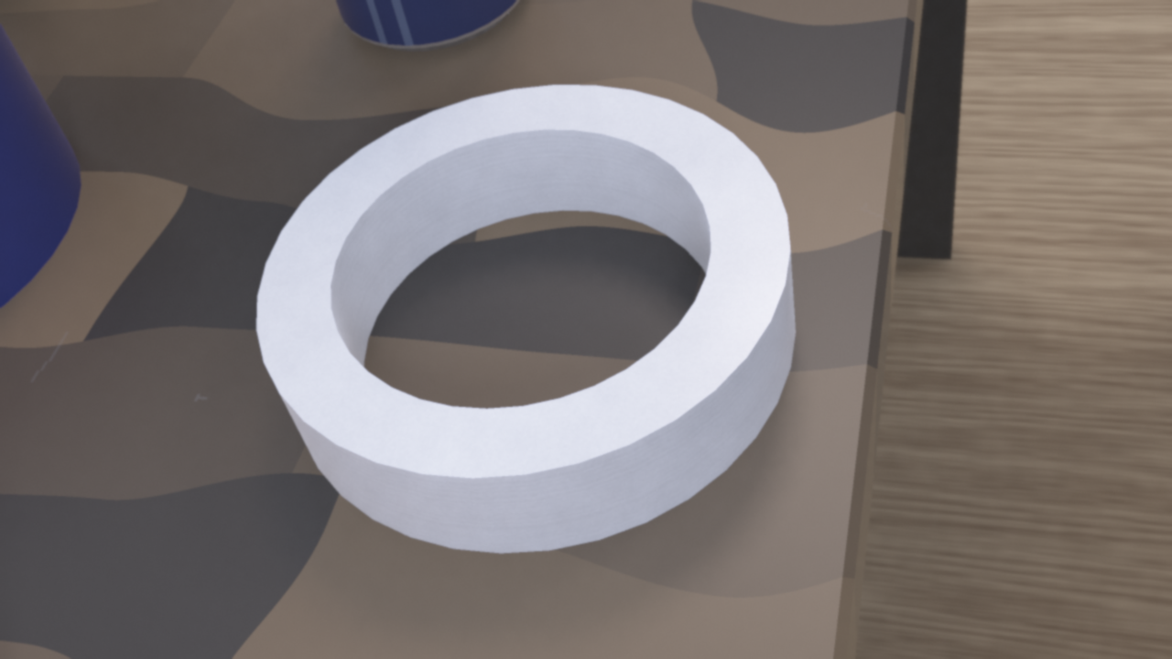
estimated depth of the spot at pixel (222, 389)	28.9 cm
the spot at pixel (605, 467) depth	23.5 cm
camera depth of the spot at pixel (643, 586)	24.1 cm
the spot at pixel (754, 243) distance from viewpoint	26.0 cm
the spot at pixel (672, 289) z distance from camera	28.8 cm
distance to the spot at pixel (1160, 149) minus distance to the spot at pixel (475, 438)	99.5 cm
